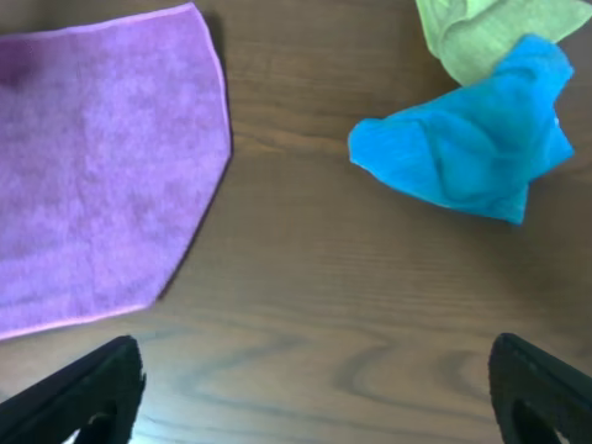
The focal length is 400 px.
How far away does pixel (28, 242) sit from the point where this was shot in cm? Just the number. 37.6
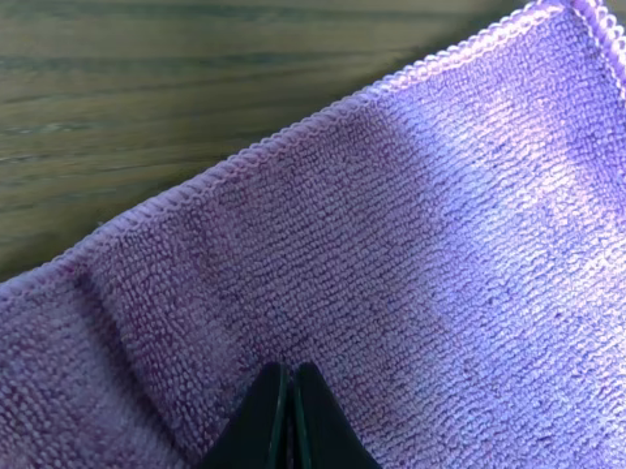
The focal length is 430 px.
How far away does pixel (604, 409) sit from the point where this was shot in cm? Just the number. 12.0
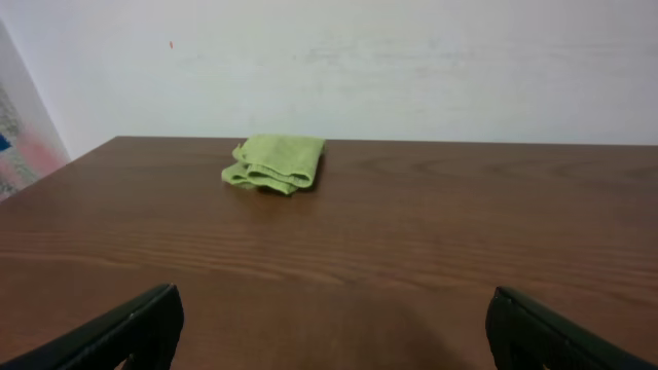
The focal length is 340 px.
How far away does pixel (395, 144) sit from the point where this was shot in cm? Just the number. 60.2
